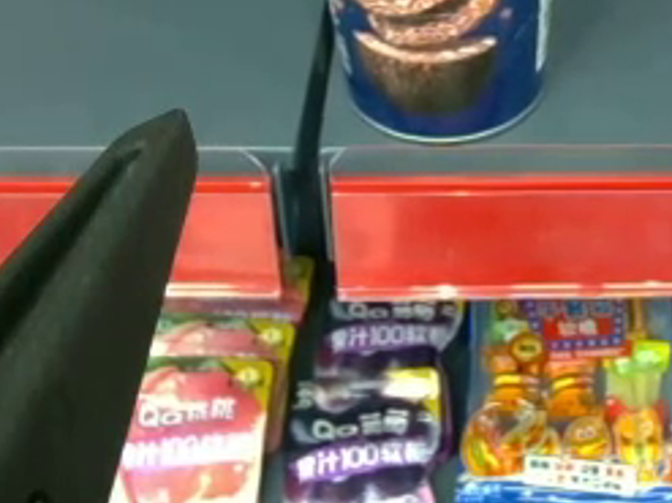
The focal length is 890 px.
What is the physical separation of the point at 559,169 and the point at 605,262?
1.26 inches

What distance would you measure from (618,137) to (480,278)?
0.202 feet

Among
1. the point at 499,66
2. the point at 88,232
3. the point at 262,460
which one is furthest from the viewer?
the point at 262,460

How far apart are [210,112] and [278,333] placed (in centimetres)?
40.2

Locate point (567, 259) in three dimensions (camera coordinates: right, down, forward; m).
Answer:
(0.071, 0.003, 0.269)

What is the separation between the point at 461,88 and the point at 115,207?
16.8cm

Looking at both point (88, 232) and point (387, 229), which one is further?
point (387, 229)

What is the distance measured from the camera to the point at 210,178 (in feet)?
0.944

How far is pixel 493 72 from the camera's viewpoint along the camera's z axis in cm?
25.5

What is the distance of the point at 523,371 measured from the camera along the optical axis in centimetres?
64.2

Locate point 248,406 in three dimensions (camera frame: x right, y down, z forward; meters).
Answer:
(-0.058, 0.108, 0.653)

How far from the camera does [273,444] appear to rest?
2.167ft

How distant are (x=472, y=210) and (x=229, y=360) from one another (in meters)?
0.431

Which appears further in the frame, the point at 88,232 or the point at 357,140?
the point at 357,140

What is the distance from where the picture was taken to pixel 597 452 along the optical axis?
60.2 cm

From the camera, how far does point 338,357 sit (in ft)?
2.265

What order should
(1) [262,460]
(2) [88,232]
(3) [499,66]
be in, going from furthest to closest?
(1) [262,460]
(3) [499,66]
(2) [88,232]

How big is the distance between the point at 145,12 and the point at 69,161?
2.94 inches

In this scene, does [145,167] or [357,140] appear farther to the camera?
[357,140]

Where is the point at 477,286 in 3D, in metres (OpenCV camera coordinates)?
(0.045, 0.011, 0.277)

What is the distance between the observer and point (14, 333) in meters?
0.092

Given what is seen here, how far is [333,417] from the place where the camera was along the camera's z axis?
66.4 centimetres

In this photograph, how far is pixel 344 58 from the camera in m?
0.279
